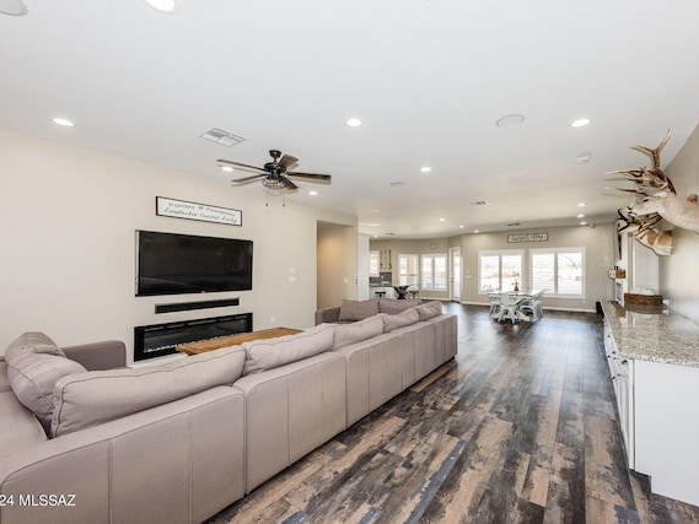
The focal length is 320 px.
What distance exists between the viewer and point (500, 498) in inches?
73.0

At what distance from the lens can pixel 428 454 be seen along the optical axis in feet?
7.60

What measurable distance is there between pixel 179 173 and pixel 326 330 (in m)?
3.54

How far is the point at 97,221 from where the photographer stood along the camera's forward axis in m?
3.92

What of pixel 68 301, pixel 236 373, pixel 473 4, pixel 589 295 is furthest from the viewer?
pixel 589 295

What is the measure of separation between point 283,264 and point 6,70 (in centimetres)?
426

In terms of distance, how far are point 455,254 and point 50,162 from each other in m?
11.8

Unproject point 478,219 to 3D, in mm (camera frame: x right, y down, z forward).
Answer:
(3439, -1140, 8325)

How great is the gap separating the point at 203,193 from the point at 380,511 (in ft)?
15.2

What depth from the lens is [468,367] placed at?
4.31 meters

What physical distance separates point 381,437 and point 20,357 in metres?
2.33

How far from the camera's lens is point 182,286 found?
15.3 feet

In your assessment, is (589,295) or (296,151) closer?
(296,151)

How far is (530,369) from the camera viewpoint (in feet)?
13.7

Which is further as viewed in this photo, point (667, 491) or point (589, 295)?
point (589, 295)

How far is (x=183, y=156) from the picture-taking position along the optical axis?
4006 millimetres

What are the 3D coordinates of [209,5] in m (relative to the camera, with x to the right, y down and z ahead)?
(-0.72, -1.34, 1.69)

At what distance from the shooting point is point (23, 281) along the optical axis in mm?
3435

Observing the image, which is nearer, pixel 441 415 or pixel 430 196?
pixel 441 415

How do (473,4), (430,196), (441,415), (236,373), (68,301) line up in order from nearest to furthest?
(473,4) < (236,373) < (441,415) < (68,301) < (430,196)

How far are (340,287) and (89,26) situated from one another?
651 centimetres

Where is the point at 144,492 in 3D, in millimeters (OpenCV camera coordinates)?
(-898, 1015, 1438)

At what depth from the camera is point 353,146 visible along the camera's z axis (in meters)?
3.55
